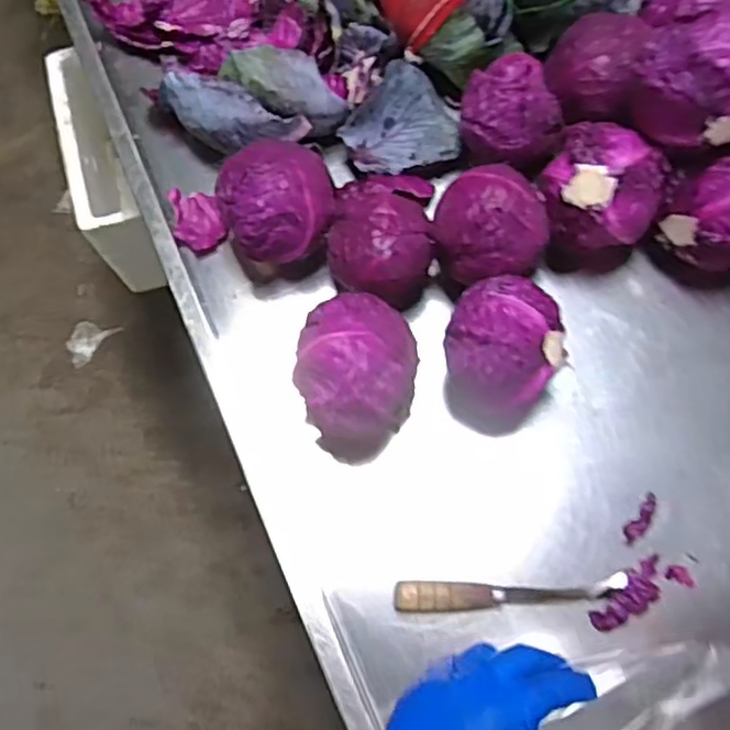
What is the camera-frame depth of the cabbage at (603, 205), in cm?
72.7
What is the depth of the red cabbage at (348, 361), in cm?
66.9
